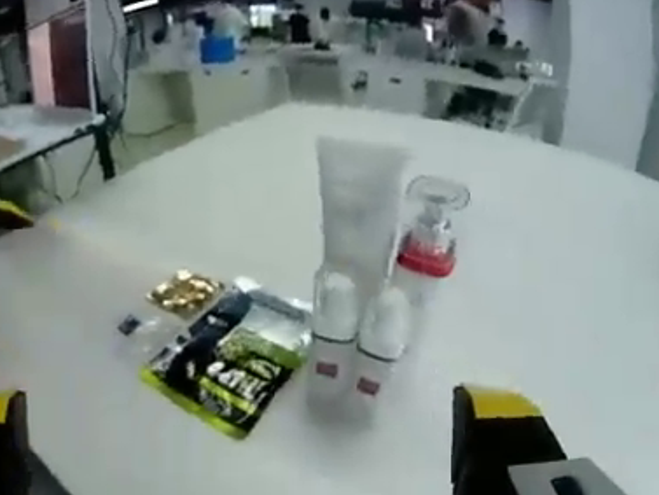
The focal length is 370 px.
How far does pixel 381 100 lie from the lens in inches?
91.92

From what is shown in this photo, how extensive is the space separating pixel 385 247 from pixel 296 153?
57.4cm

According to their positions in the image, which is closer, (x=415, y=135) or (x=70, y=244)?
(x=70, y=244)

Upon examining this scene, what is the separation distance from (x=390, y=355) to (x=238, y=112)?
284.5 cm

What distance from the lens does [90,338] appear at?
0.307 m

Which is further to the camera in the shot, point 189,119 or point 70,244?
point 189,119

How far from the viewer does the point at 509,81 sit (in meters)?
2.487

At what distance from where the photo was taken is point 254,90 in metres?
2.566

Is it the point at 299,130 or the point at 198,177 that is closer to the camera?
the point at 198,177

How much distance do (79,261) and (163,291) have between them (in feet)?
0.510

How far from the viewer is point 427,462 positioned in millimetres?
235

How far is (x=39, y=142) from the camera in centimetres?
49.8

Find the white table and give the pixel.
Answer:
(560, 334)

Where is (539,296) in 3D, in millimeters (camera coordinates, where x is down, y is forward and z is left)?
(59, 393, -257)

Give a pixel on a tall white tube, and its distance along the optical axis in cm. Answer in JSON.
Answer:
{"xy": [360, 217], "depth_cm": 24.1}

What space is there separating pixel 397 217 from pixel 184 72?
3.430 meters

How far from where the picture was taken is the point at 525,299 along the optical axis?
0.389 metres

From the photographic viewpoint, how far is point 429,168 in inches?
28.29

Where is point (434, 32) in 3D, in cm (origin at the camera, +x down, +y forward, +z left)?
(-250.4, 381.4, -140.7)
